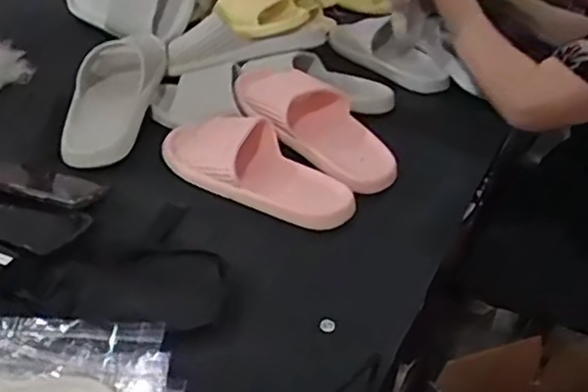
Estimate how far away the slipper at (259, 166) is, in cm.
76.2
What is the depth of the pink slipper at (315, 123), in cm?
82.8
